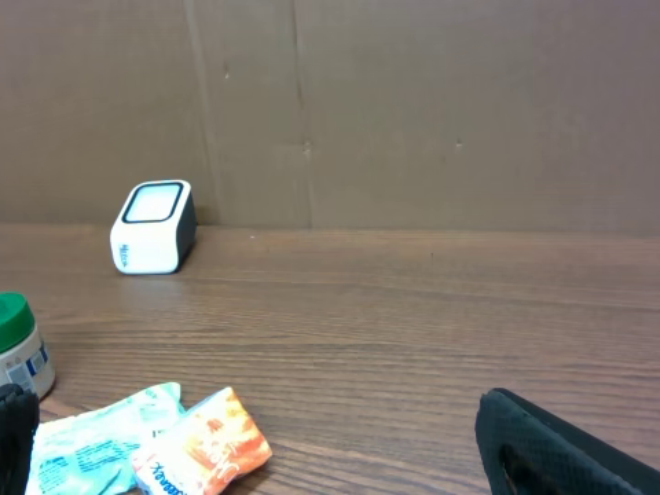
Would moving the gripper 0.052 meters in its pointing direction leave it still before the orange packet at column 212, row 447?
Yep.
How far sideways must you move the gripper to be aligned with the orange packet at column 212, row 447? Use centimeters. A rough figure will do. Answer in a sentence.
Seen from the wrist camera, the orange packet at column 212, row 447 is offset from the fingertips by 3 centimeters to the left.
